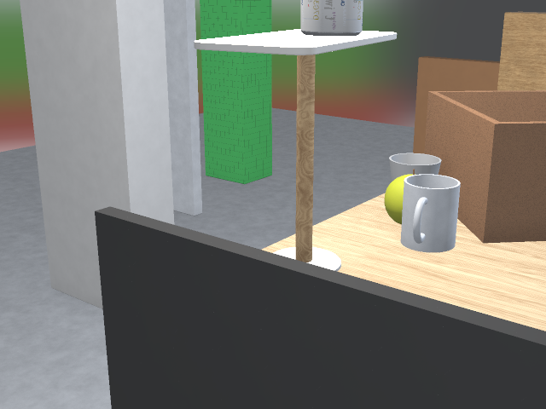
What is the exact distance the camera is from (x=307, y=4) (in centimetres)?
79.3

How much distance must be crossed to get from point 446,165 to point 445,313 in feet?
2.120

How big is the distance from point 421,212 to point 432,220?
38mm

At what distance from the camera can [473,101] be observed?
1183 millimetres

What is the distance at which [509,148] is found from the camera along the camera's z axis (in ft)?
2.987

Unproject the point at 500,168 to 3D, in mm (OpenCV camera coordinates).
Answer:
(309, -49, 918)

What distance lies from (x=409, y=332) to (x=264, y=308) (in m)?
0.142

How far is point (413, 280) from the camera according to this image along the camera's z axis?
83.2cm

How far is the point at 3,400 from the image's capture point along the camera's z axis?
2143 millimetres

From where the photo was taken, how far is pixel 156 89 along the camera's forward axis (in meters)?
2.461

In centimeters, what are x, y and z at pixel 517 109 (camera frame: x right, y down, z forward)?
(43.2, -16.8, 119.3)

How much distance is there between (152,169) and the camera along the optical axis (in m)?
2.518

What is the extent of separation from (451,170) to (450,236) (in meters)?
0.186

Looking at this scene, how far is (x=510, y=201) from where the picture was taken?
3.064 feet

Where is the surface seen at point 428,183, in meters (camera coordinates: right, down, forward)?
(0.221, -0.030, 0.965)

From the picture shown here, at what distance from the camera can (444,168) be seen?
1.110 metres
